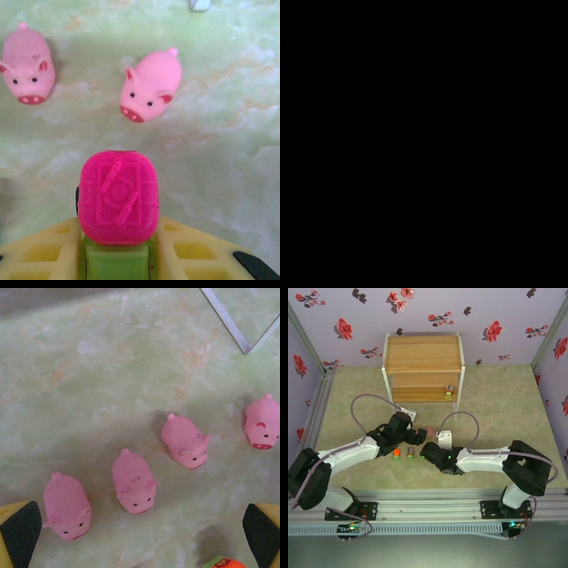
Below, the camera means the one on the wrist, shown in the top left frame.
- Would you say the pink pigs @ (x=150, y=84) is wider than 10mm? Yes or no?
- yes
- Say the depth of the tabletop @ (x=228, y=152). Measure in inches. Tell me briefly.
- The z-distance from the camera to the tabletop @ (x=228, y=152) is 5.8in.
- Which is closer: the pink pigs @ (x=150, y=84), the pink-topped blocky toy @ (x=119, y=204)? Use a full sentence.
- Depth-wise, of the pink pigs @ (x=150, y=84) and the pink-topped blocky toy @ (x=119, y=204), the nearer is the pink-topped blocky toy.
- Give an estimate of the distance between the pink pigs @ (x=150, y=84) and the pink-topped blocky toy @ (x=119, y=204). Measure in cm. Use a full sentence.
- The vector from the pink pigs @ (x=150, y=84) to the pink-topped blocky toy @ (x=119, y=204) has a length of 8.4cm.
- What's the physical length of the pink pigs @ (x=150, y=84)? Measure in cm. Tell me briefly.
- Taking its longest dimension, the pink pigs @ (x=150, y=84) measures about 4.5cm.
